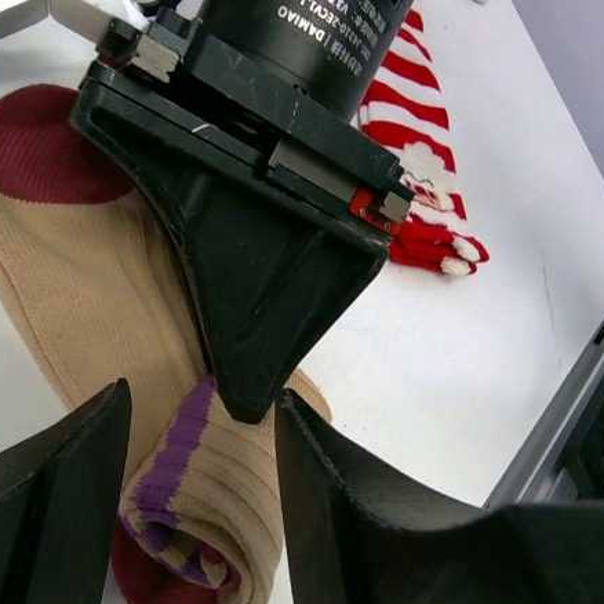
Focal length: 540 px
For the coil located at (204, 531) to end up at the tan sock located at (80, 298), does it shift right or left?
=> Left
Using the tan sock located at (80, 298) as the origin, is the coil located at (204, 531) up or down along the image's vertical axis?
=> Down
Would the fingertips end up short of the tan sock located at (80, 298) if the gripper moved forward exactly 9 cm? Answer yes or no.
=> No
